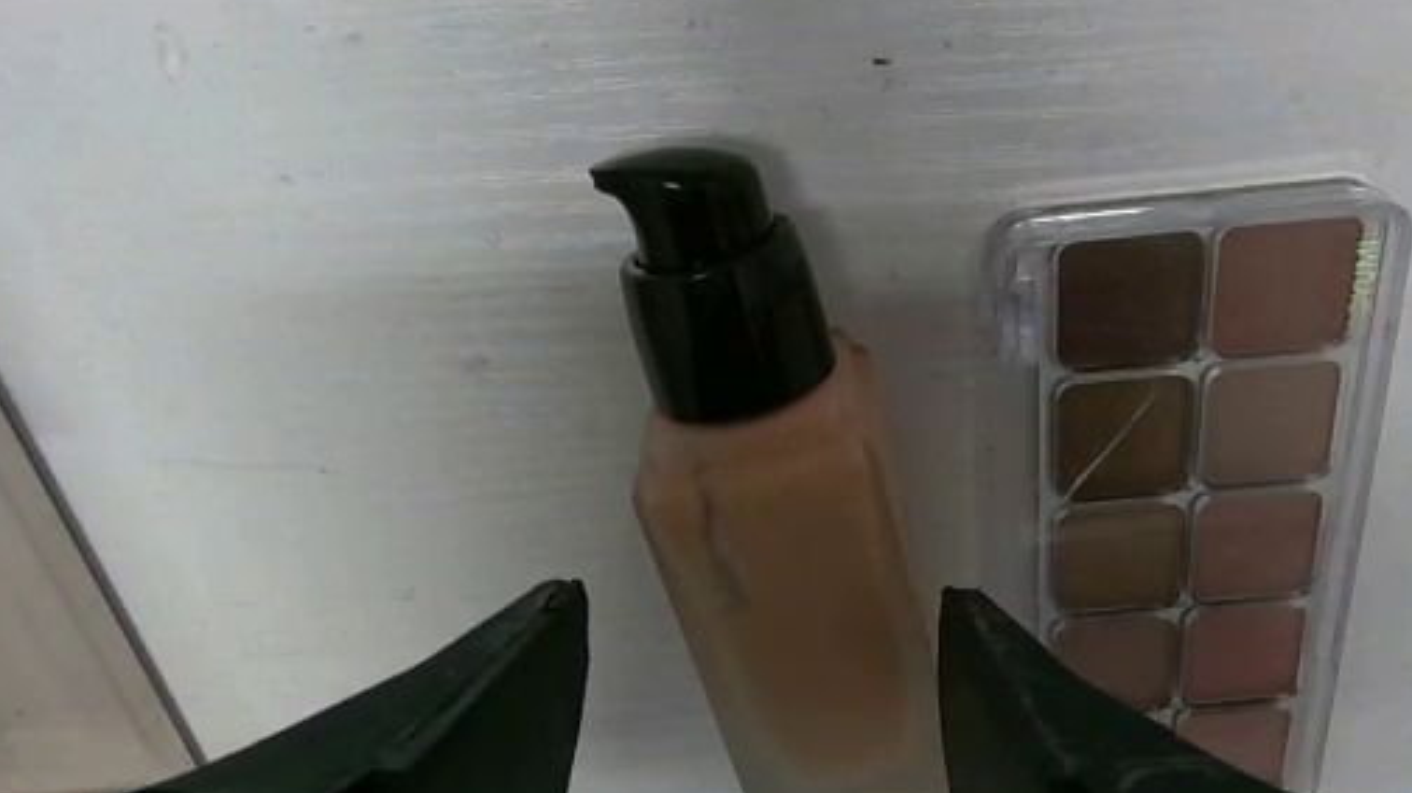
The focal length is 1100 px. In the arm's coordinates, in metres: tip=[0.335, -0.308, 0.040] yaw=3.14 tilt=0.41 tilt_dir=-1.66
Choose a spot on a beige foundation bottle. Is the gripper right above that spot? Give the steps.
Beige foundation bottle: at (766, 474)
Where the gripper would land: (757, 608)
Gap right in the picture ≈ 0.001 m
Gap up in the picture ≈ 0.023 m
Picture right, in the arm's axes = (cos(yaw), sin(yaw)) = (cos(3.14), sin(3.14)) = (-1.000, 0.002)
Picture up, in the arm's axes = (-sin(yaw), cos(yaw)) = (-0.002, -1.000)
Move = gap right × picture right + gap up × picture up = 0.001 × (-1.000, 0.002) + 0.023 × (-0.002, -1.000) = (-0.001, -0.023) m
New position = tip + move = (0.335, -0.308) + (-0.001, -0.023) = (0.334, -0.331) m
Length of the move = √((-0.001)² + (-0.023)²) = 0.023 m
Lined up (within 0.02 m)? 0.023 ≥ 0.02, so no
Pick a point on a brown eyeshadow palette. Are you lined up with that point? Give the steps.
Brown eyeshadow palette: at (1183, 402)
Where the gripper would land: (757, 608)
Gap right in the picture ≈ 0.061 m
Gap up in the picture ≈ 0.021 m
Picture right, in the arm's axes = (cos(yaw), sin(yaw)) = (cos(3.14), sin(3.14)) = (-1.000, 0.002)
Picture up, in the arm's axes = (-sin(yaw), cos(yaw)) = (-0.002, -1.000)
Move = gap right × picture right + gap up × picture up = 0.061 × (-1.000, 0.002) + 0.021 × (-0.002, -1.000) = (-0.061, -0.021) m
New position = tip + move = (0.335, -0.308) + (-0.061, -0.021) = (0.274, -0.329) m
Length of the move = √((-0.061)² + (-0.021)²) = 0.065 m
Lined up (within 0.02 m)? 0.065 ≥ 0.02, so no
